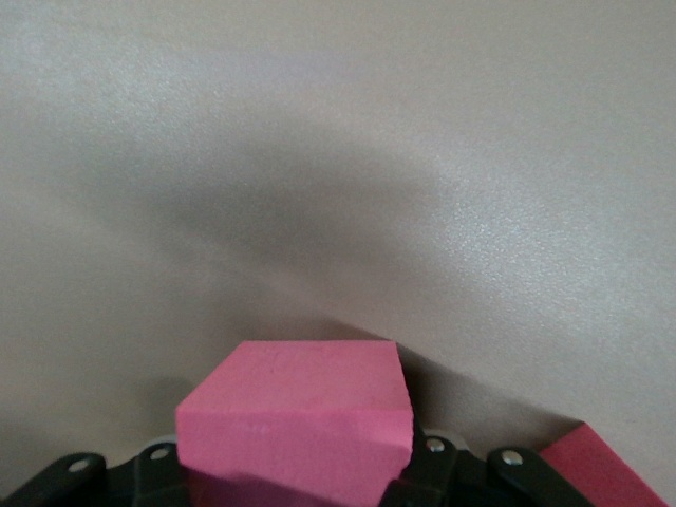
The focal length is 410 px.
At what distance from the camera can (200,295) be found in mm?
160

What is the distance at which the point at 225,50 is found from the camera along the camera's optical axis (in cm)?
15.0

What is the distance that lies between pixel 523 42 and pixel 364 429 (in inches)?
5.28

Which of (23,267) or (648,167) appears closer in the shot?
(648,167)

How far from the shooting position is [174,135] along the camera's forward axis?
0.508ft

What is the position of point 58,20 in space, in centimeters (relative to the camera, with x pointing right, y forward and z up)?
(-10.8, 15.5, 9.0)

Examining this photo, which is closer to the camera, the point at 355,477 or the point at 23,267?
the point at 355,477

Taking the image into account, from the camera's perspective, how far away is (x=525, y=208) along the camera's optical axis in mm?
144

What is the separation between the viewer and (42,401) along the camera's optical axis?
0.172 metres

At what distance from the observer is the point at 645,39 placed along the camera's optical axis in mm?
134

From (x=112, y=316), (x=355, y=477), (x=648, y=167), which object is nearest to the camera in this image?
(x=355, y=477)

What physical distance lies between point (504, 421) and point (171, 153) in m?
0.162

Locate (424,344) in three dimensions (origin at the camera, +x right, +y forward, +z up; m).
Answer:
(0.031, 0.152, -0.033)

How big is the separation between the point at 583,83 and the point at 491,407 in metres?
0.119

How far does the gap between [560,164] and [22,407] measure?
0.235 meters

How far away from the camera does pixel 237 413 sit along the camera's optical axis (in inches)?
3.94

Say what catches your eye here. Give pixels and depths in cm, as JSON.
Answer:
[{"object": "red block", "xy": [299, 415], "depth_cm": 10.0}]

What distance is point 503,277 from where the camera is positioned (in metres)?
0.147
